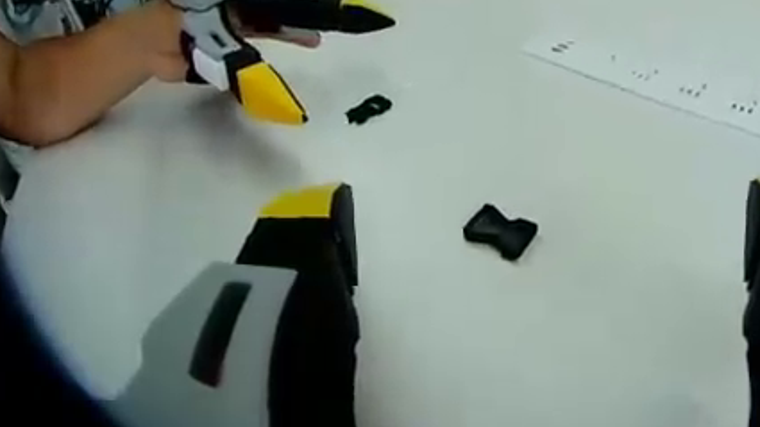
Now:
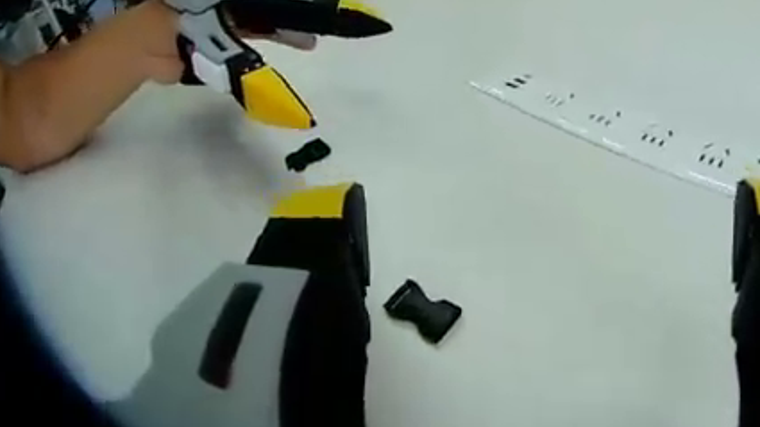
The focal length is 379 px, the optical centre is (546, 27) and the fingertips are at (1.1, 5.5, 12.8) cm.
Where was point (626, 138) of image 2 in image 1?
[664, 90]
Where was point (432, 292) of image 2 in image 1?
[508, 213]
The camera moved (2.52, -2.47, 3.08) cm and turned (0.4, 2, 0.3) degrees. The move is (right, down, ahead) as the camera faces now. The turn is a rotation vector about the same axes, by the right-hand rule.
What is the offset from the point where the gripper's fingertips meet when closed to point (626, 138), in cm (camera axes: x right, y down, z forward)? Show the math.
In image 1: (664, 90)
Lens distortion: small
With the camera's turn undone = (664, 90) rotated by (-0.4, -2, -0.3) degrees = (650, 91)
Parallax in y = 91 − 138 = -47 px
Pixels from centre = 91 − 27 = 64 px
Depth = (focal length × move down − pixels from centre × move ahead) / parallax = (379 × (-2.47) − 64 × 3.08) / (-47) = (-936.13 − 197.12) / (-47) = -1133.25 / (-47) = 24.1 cm
Right of the camera ≈ 5.3 cm
Down from the camera ≈ 7.4 cm
Offset = (right, down, depth) − fingertips = (5.3, 7.4, 24.1) − (1.1, 5.5, 12.8) = (4.2, 1.9, 11.3) cm
Is that point where the fingertips would close? no
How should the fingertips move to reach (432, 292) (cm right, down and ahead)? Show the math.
In image 1: (508, 213)
Lens distortion: too large to triangulate
Depth by eye ≈ 12.8 cm
Right of the camera ≈ -4.9 cm
Down from the camera ≈ 11.4 cm
Offset = (right, down, depth) − fingertips = (-4.9, 11.4, 12.8) − (1.1, 5.5, 12.8) = (-6.0, 5.9, 0.0) cm
Is that point where the fingertips would close? no
